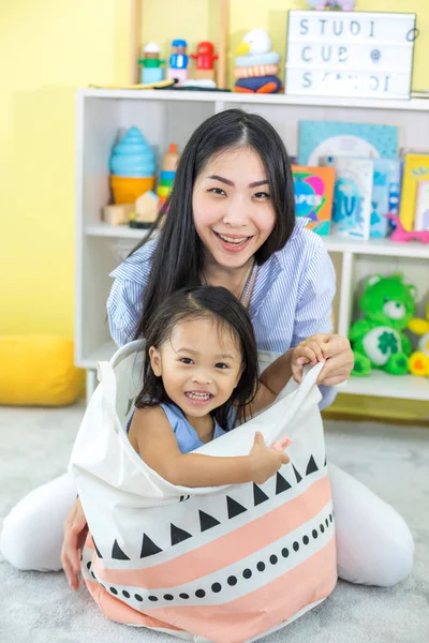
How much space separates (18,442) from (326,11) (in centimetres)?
137

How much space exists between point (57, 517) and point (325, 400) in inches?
20.3

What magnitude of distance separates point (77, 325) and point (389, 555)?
3.85 feet

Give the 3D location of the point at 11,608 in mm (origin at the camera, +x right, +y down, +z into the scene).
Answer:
(-335, 473, 1405)

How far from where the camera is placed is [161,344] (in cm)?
128

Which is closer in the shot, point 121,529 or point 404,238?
point 121,529

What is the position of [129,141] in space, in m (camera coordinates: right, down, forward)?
(-0.24, -0.51, 2.40)

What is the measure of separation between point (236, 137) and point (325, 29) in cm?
98

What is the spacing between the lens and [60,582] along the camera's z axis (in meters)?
1.50

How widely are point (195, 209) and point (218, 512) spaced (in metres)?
0.49

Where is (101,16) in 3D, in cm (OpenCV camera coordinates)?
(-32, -87, 243)

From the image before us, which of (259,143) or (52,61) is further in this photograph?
(52,61)

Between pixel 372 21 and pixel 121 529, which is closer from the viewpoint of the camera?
pixel 121 529

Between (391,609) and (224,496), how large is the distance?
16.5 inches

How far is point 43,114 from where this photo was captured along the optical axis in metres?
2.52

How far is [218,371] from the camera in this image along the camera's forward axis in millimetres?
1252

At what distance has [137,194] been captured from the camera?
2438 millimetres

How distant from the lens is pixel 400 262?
2.47m

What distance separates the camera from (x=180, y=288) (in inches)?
55.2

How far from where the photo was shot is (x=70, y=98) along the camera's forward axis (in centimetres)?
250

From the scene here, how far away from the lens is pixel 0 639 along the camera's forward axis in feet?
4.31
